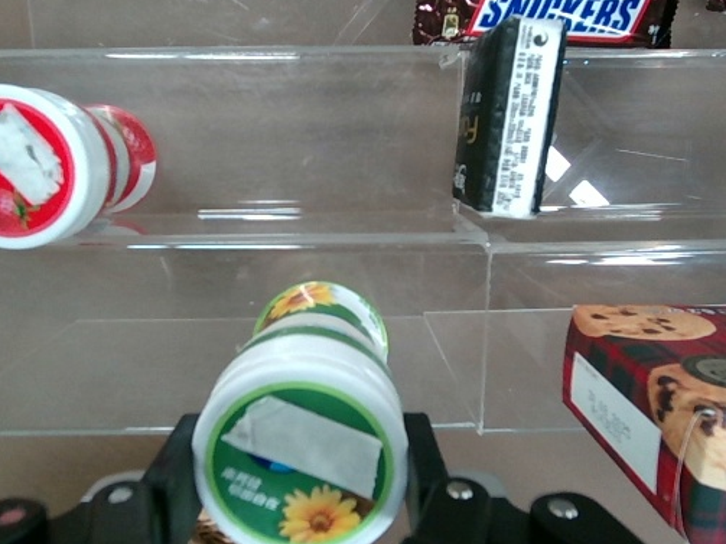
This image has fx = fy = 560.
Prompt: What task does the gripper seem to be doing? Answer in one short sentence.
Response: It seems to be picking up or placing a container at a clear display shelf.

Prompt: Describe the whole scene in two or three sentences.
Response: A black gripper is around a white and green container with a yellow flower on its lid, in front of clear plastic shelving. Also in view are a white and red container, a black box with a barcode, a Snickers bar and a red plaid box with cookies pictured on it.

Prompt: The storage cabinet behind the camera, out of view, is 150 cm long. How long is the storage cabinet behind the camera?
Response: 150 cm

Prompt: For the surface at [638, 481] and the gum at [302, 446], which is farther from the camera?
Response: The surface at [638, 481]

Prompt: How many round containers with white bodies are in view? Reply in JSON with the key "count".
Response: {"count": 2}

